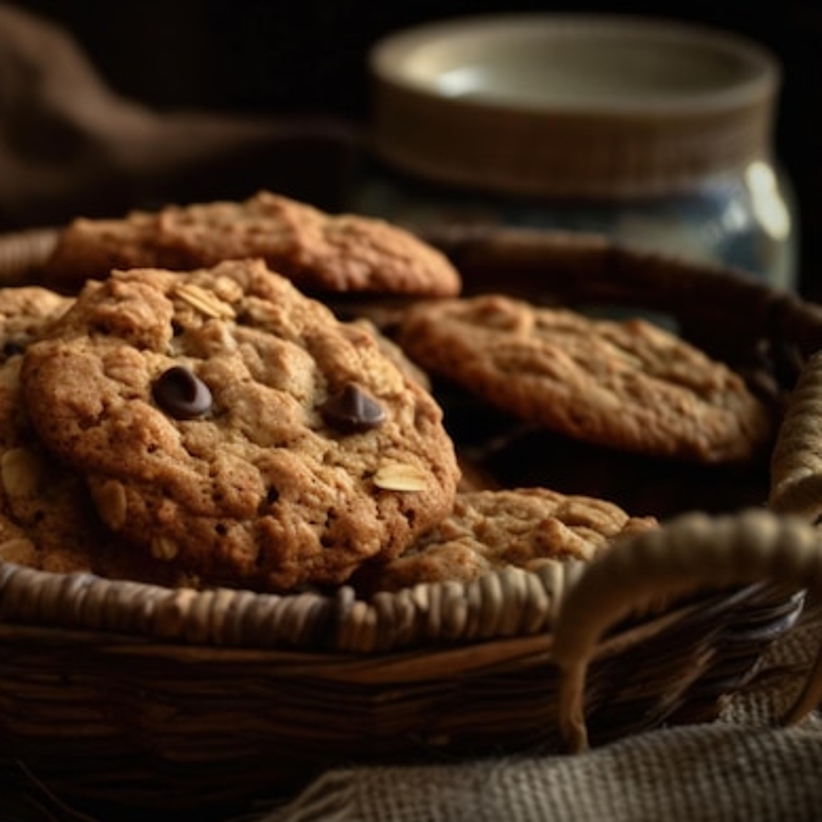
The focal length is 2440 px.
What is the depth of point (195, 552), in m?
0.426
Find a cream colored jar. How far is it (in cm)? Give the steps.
Pixel: (584, 134)
Opposite edges: (372, 96), (778, 167)
Size in pixels = √((778 - 372)² + (167 - 96)²) = 412 px
Actual size ≈ 12.1 cm
Distance = focal length · actual size / size in pixels = 2440 · 12.1 / 412 = 71.7 cm
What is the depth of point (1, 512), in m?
0.440
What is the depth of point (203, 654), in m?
0.395
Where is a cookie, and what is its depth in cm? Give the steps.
Pixel: (237, 425)
Opposite edges: (34, 345), (449, 510)
Size in pixels = √((449 - 34)² + (510 - 345)²) = 447 px
Actual size ≈ 8.1 cm
Distance = focal length · actual size / size in pixels = 2440 · 8.1 / 447 = 44.2 cm
